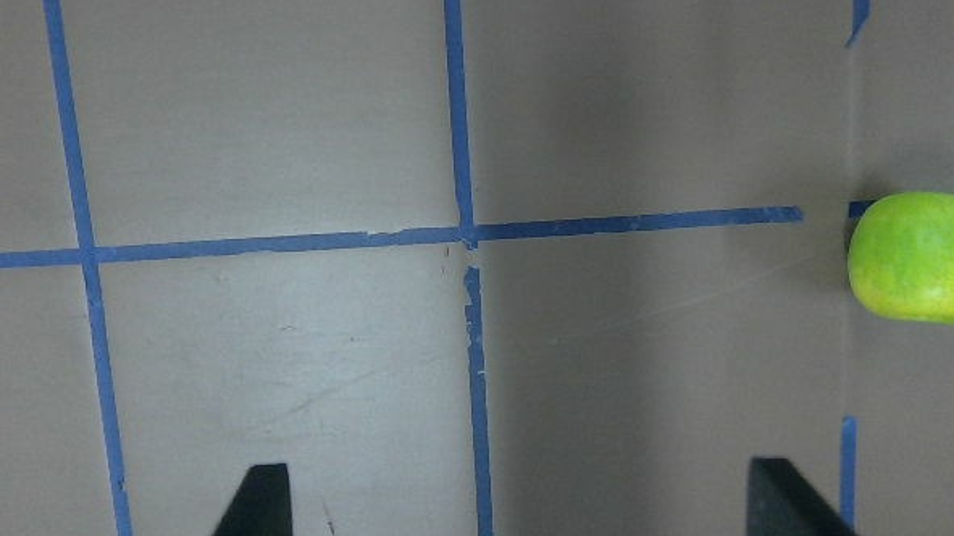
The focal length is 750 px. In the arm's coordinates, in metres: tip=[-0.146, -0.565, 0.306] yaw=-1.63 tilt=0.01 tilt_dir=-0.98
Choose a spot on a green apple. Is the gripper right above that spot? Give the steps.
Green apple: pixel (909, 244)
Going straight down, the gripper lands at: (477, 246)
Error right in the image ≈ 0.233 m
Error up in the image ≈ 0.004 m
Image right, in the arm's axes = (cos(yaw), sin(yaw)) = (cos(-1.63), sin(-1.63)) = (-0.059, -0.998)
Image up, in the arm's axes = (-sin(yaw), cos(yaw)) = (0.998, -0.059)
Move = error right * image right + error up * image up = 0.233 * (-0.059, -0.998) + 0.004 * (0.998, -0.059) = (-0.010, -0.233) m
Goal = tip + move = (-0.146, -0.565) + (-0.010, -0.233) = (-0.156, -0.798) m
Length of the move = sqrt((-0.010)^2 + (-0.233)^2) = 0.233 m
Lined up (within 0.02 m)? 0.233 >= 0.02, so no
